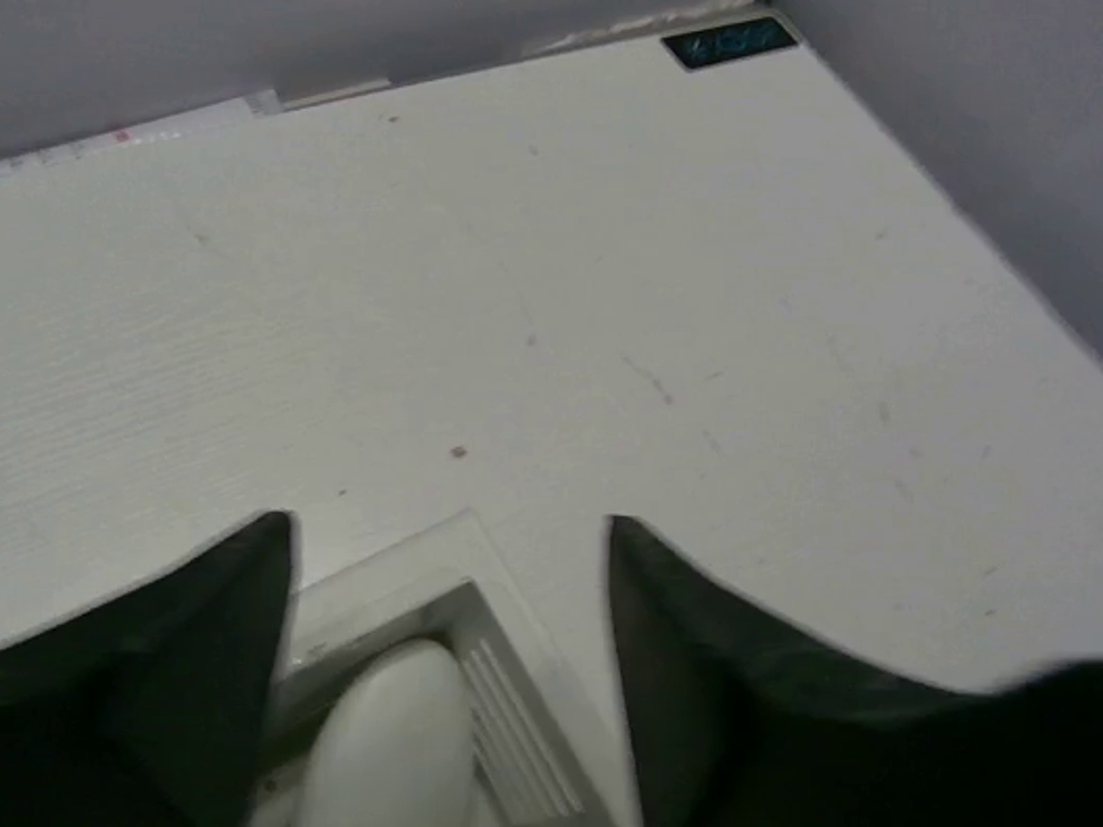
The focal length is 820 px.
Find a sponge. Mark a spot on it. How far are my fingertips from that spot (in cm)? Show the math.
Where the fingertips would meet: pixel (445, 532), depth: about 14.9 cm
Sponge: pixel (377, 777), depth: about 21.8 cm
Forward = object depth - fingertip depth = 21.8 - 14.9 = 6.9 cm
Right of the fingertips: about -2.1 cm
Down from the fingertips: about 7.3 cm
Straight-line distance = sqrt(forward^2 + right^2 + down^2) = sqrt(6.9^2 + (-2.1)^2 + 7.3^2) = 10.3 cm
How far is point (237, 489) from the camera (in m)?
0.339
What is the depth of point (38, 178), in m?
0.387
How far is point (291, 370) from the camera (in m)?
0.370
